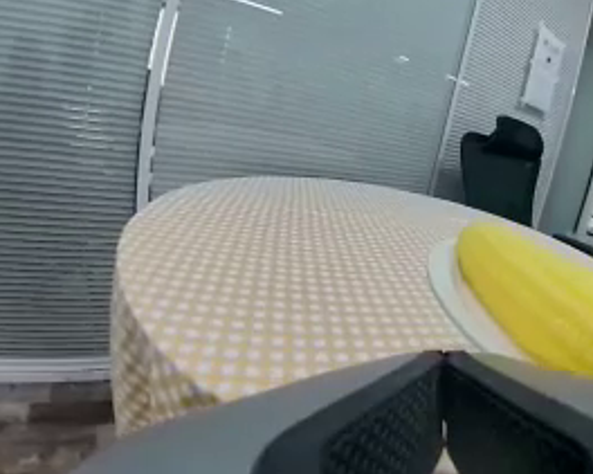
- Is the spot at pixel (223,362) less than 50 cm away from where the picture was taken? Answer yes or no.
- Yes
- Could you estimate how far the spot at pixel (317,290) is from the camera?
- Roughly 42.5 cm
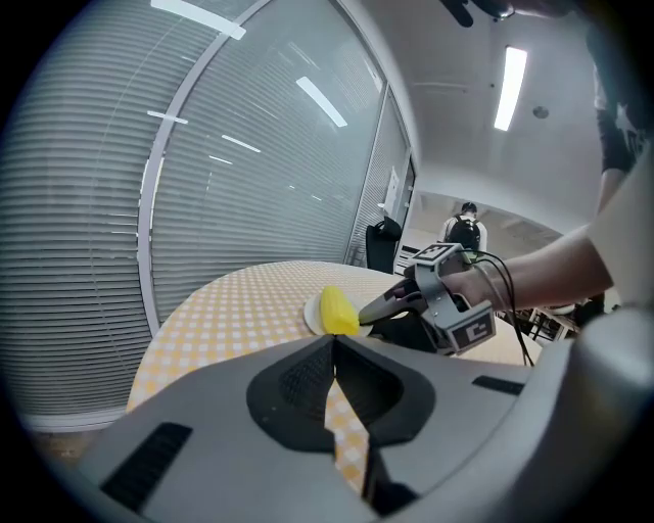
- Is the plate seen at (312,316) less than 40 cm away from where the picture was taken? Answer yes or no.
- Yes
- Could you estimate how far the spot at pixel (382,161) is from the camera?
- Roughly 115.3 cm
